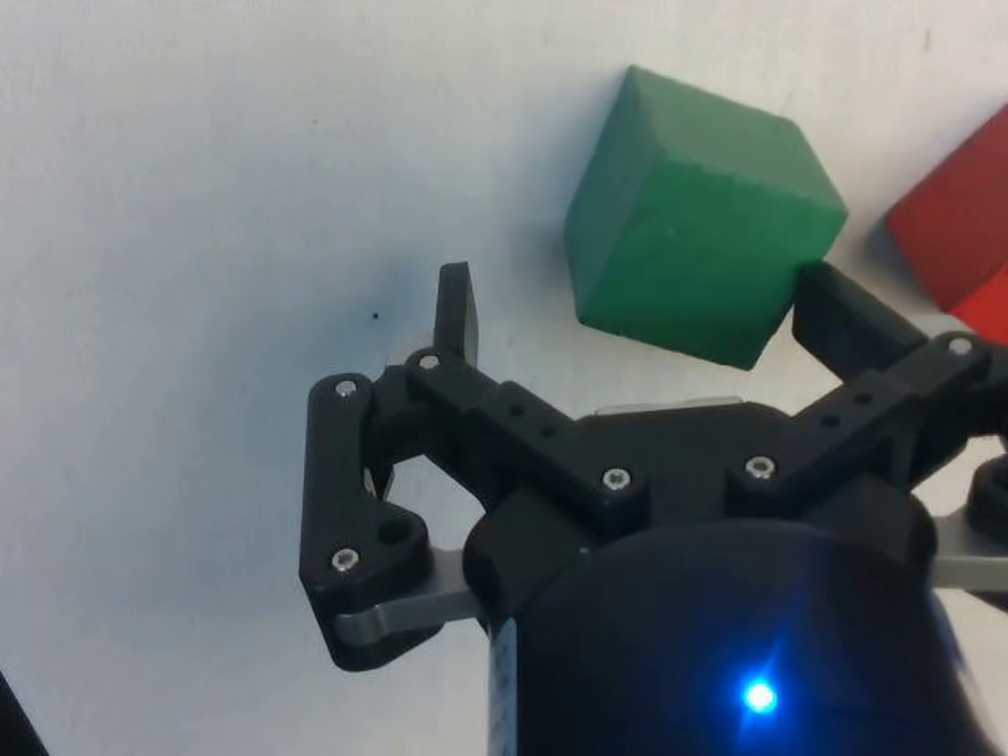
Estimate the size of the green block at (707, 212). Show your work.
Real span ~ 6.7 cm
Edge pixels: (661, 345), (745, 105)
Span in pixels = sqrt((745 - 661)**2 + (345 - 105)**2) = 254 px
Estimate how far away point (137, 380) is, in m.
0.316
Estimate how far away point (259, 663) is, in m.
0.417
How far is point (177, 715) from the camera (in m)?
0.441
